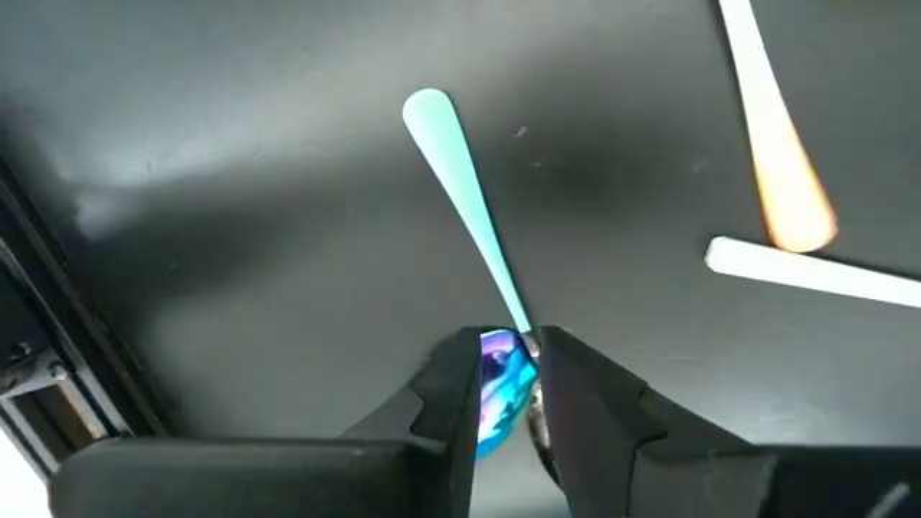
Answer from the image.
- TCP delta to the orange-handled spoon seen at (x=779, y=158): 9.3 centimetres to the right / 3.6 centimetres up / 5.9 centimetres forward
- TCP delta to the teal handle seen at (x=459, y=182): 1.2 centimetres to the left / 2.5 centimetres up / 7.4 centimetres forward
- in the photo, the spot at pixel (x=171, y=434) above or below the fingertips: below
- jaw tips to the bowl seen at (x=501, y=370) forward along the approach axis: 6.7 centimetres
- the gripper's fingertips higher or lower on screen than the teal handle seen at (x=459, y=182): lower
